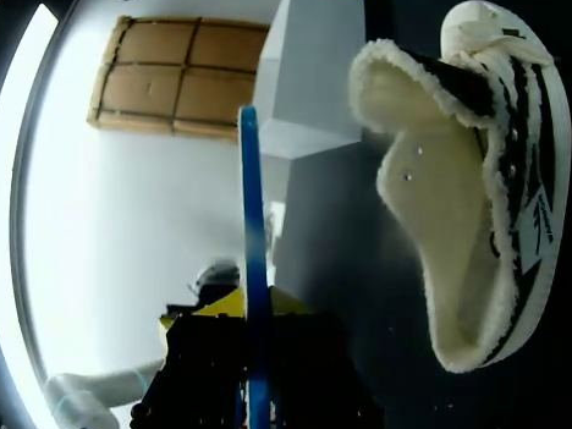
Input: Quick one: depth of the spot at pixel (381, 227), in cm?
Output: 30.0
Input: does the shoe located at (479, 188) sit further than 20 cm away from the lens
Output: nope
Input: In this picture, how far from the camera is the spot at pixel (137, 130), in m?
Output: 1.315
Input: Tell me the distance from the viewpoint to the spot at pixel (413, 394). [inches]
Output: 7.2
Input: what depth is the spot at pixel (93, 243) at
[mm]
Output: 1312
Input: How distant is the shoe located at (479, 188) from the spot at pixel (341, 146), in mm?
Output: 308
